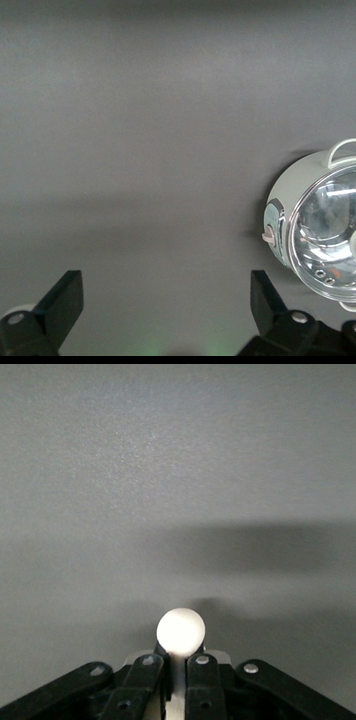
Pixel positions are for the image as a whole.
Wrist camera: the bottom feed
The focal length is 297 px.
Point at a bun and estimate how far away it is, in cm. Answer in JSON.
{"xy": [181, 631], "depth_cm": 13.3}
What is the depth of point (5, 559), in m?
0.19
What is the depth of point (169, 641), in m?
0.13
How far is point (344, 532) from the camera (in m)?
0.17
